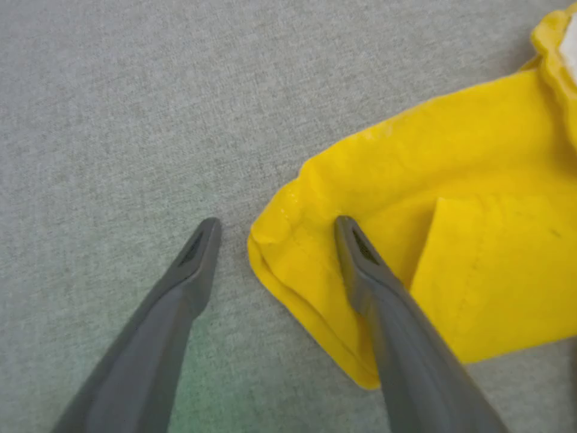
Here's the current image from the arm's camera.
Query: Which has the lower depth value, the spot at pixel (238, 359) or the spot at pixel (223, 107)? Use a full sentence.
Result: Checking the spot at pixel (238, 359) against the spot at pixel (223, 107), the one with less depth is the spot at pixel (238, 359).
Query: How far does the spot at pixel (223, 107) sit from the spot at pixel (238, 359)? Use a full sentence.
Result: Measured in 3D, the distance from the spot at pixel (238, 359) to the spot at pixel (223, 107) is 101 mm.
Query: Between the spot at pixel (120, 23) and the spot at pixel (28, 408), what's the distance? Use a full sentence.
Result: The straight-line distance between the spot at pixel (120, 23) and the spot at pixel (28, 408) is 175 mm.
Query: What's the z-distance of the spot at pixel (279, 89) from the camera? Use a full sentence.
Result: The range from the camera to the spot at pixel (279, 89) is 126 mm.
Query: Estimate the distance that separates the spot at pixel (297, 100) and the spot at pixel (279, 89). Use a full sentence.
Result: The spot at pixel (297, 100) and the spot at pixel (279, 89) are 9 mm apart.
